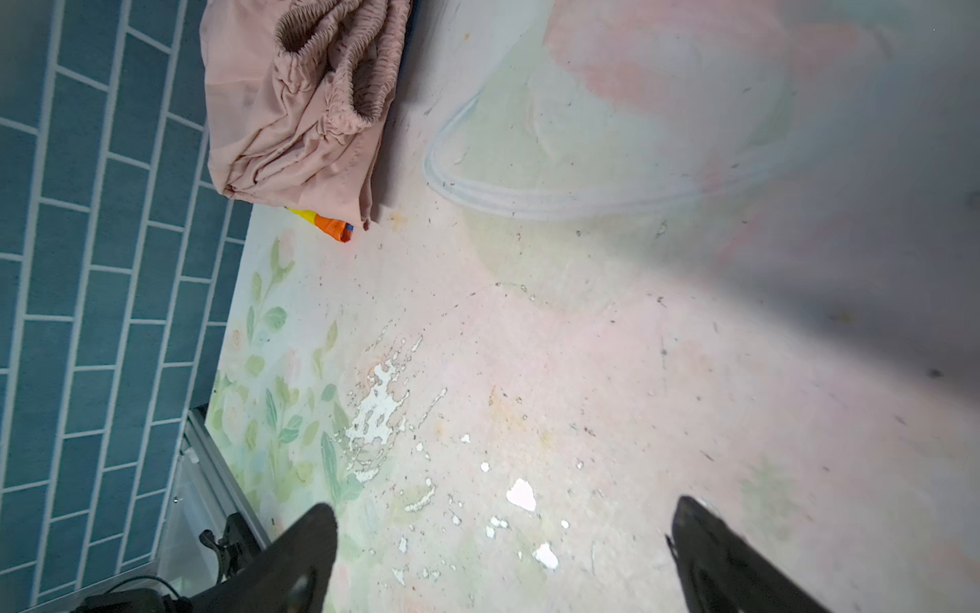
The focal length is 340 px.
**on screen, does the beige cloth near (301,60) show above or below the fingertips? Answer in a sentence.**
In the photo, the beige cloth near (301,60) is above the fingertips.

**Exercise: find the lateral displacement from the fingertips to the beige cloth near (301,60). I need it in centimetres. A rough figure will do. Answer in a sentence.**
The arm's lateral step to align the jaws with the beige cloth near (301,60) is 13 cm to the left.

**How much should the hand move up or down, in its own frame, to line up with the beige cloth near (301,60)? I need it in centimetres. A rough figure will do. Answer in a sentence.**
The up/down move of the end effector in its own frame that lines it up with the beige cloth near (301,60) is 13 cm up.

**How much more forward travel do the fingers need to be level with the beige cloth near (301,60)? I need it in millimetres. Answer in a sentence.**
The forward offset of the beige cloth near (301,60) from the gripper's fingertips along the approach axis is 224 mm.

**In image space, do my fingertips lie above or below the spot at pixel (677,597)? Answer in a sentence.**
The fingertips appear above the spot at pixel (677,597) in the 2D image.

